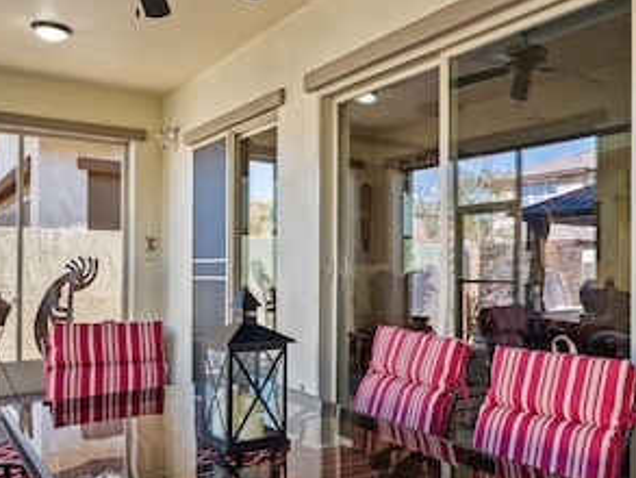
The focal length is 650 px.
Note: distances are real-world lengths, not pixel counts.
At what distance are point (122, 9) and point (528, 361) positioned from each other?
3.92m

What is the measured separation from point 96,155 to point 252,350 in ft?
18.4

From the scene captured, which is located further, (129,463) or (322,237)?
(322,237)

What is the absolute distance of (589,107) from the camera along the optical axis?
2.75 metres

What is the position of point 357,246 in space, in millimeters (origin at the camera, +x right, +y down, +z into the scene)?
(277, 57, 4319)

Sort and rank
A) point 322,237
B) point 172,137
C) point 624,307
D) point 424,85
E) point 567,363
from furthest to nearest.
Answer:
point 172,137
point 322,237
point 424,85
point 624,307
point 567,363

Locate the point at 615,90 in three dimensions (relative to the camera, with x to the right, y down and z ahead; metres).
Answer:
(1.24, -0.61, 2.59)

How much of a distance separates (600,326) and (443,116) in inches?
56.4

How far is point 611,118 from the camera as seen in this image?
8.61 feet

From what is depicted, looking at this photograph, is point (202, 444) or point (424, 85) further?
point (424, 85)

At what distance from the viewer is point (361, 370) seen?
4169 millimetres

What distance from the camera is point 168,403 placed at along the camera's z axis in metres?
2.93

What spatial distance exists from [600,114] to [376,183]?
5.59 ft

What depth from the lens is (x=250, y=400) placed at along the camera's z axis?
6.72 ft

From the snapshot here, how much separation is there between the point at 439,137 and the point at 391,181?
57 cm

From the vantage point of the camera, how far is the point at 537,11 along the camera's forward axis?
2.89 metres

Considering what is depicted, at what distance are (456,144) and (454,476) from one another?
2.07 meters

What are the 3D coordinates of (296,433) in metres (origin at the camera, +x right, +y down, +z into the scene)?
(-0.07, 0.70, 2.31)

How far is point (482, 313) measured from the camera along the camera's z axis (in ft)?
10.8

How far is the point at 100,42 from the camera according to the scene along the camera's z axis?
547 centimetres

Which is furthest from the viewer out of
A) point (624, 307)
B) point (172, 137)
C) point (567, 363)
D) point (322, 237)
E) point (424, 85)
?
point (172, 137)

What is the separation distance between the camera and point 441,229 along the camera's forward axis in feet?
11.5

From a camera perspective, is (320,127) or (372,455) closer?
(372,455)
